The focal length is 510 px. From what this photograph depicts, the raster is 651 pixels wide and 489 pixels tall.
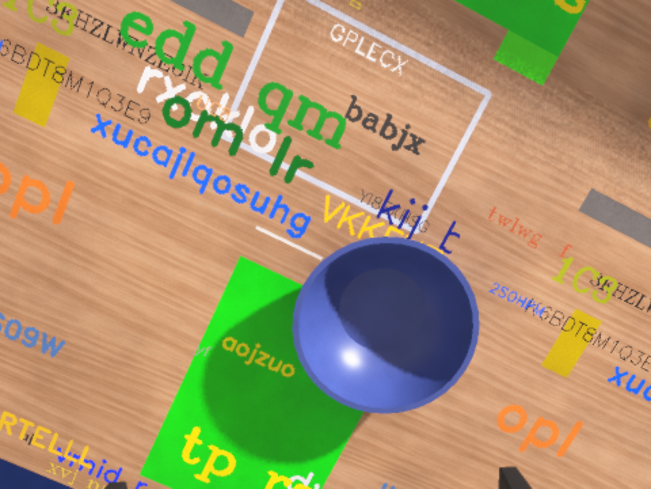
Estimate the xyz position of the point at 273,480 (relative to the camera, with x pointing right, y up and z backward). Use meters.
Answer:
(-0.030, -0.136, -0.295)

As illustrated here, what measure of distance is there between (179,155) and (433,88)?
13.0cm

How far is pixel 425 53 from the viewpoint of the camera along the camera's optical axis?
0.243m

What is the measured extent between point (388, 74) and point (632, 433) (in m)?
0.240

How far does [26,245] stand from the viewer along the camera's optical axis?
273 millimetres

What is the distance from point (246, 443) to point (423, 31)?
0.239 metres

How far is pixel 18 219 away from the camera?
27.0 cm

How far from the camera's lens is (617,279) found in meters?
0.260

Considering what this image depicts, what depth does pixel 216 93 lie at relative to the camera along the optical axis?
252 mm

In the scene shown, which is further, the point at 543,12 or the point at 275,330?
the point at 275,330

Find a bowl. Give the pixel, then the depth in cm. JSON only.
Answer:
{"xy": [385, 325], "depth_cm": 26.8}

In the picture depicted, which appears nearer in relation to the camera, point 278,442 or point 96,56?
point 96,56

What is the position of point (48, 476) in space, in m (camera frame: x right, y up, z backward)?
(-0.159, -0.133, -0.301)

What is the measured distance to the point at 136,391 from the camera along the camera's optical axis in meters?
0.287

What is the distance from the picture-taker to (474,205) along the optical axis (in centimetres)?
25.7

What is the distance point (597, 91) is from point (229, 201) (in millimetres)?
191

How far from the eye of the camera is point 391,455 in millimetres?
288
